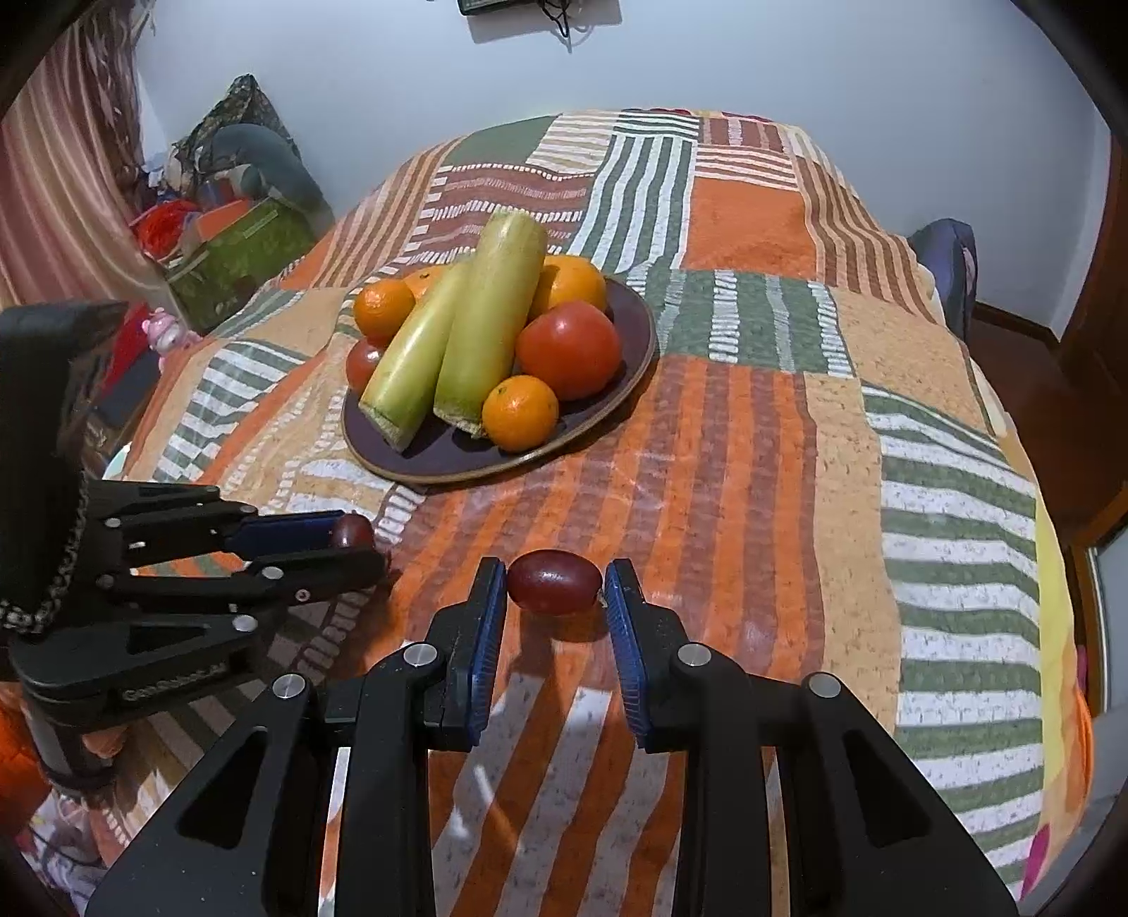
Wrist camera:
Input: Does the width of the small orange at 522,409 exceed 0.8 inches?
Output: yes
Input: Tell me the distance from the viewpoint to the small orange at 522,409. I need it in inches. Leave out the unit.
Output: 7.1
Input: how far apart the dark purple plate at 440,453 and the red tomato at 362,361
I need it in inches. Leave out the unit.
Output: 3.1
